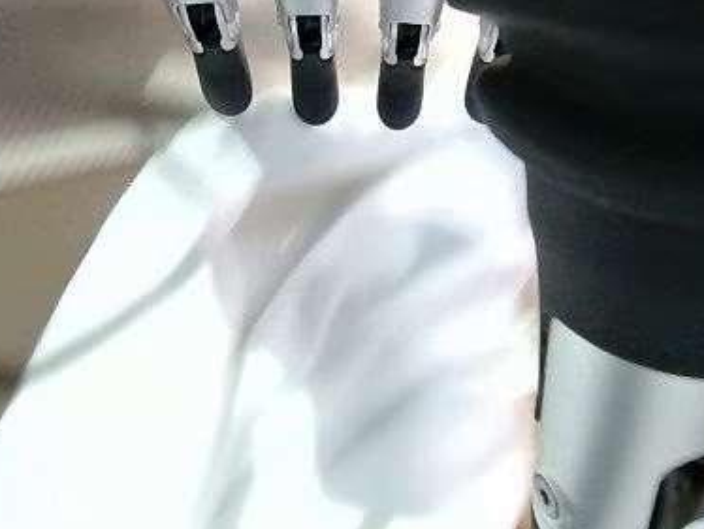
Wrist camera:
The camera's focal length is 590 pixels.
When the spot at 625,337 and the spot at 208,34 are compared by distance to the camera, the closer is the spot at 625,337.
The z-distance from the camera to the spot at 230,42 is 5.6 in.
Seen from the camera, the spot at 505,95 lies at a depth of 2.4 in.
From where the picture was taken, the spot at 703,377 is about 2.4 in away.
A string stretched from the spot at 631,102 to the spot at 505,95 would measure 0.5 in.
